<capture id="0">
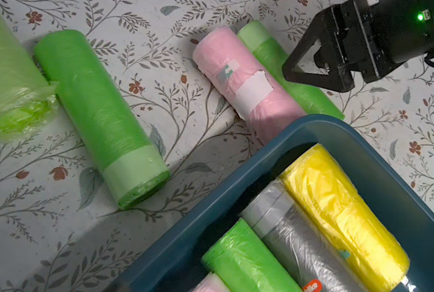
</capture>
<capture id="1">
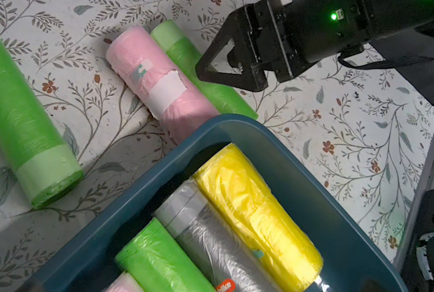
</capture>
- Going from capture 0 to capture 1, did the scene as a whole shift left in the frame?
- yes
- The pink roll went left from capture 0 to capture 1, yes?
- yes
